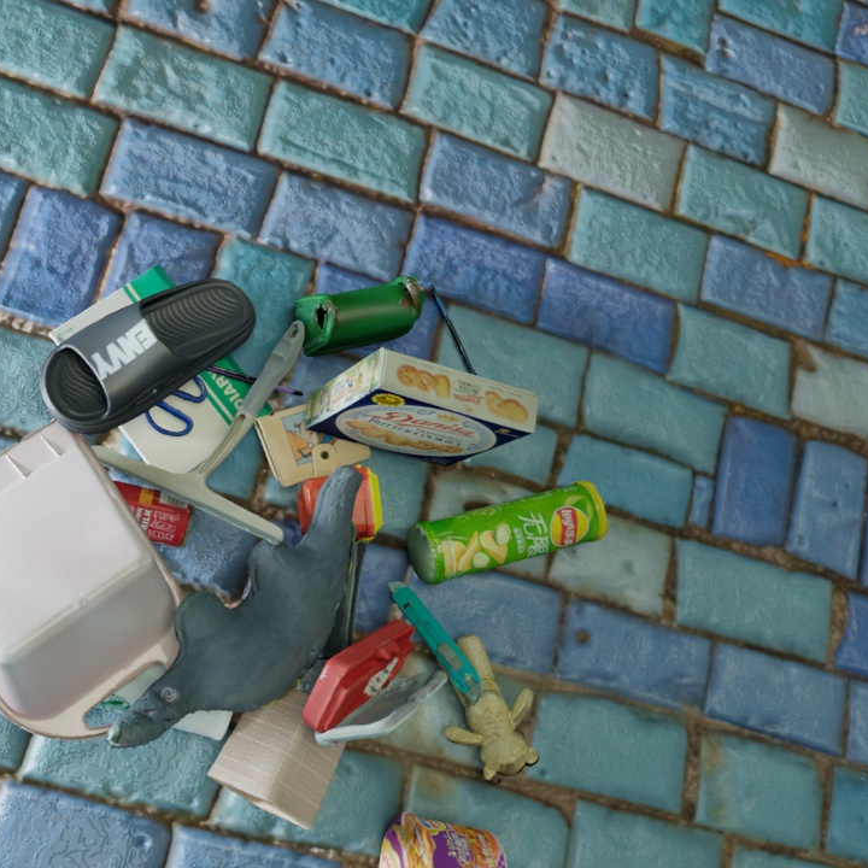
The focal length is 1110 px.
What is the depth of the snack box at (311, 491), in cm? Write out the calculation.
Edge pixels: (297, 503), (382, 503)
Physical size ~ 9.0 cm
Size in the image = 382 - 297 = 85 px
Distance = focal length * physical size / size in the image = 1110 * 9.0 / 85 = 117.5 cm
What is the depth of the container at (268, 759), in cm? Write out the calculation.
Edge pixels: (306, 693), (246, 800)
Physical size ~ 12.1 cm
Size in the image = sqrt((306 - 246)**2 + (800 - 693)**2) = 123 px
Distance = focal length * physical size / size in the image = 1110 * 12.1 / 123 = 109.2 cm
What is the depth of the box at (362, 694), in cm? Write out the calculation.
Edge pixels: (303, 721), (412, 645)
Physical size ~ 13.0 cm
Size in the image = sqrt((412 - 303)**2 + (721 - 645)**2) = 133 px
Distance = focal length * physical size / size in the image = 1110 * 13.0 / 133 = 108.5 cm
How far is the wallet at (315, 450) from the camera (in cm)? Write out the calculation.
Edge pixels: (274, 476), (368, 447)
Physical size ~ 10.9 cm
Size in the image = sqrt((368 - 274)**2 + (476 - 447)**2) = 98 px
Distance = focal length * physical size / size in the image = 1110 * 10.9 / 98 = 123.5 cm
